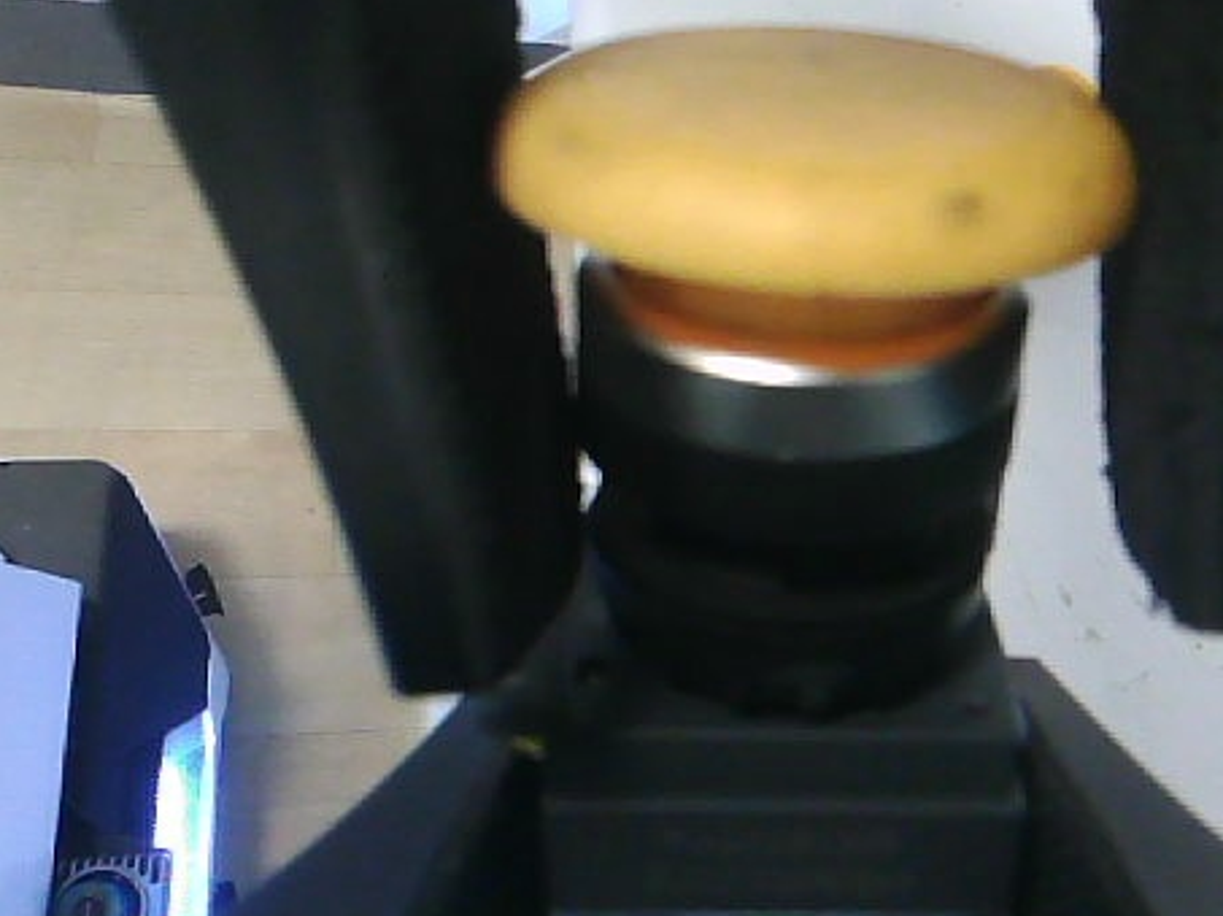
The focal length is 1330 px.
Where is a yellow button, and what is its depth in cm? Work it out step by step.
Position in the image: (768, 160)
Edges: (498, 163), (1129, 163)
Span in pixels = 1129 - 498 = 631 px
True span ~ 3.5 cm
Depth = focal length * true span / span in pixels = 1330 * 3.5 / 631 = 7.4 cm
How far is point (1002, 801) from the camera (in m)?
0.093
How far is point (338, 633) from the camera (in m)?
1.059
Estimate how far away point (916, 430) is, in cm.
8.1
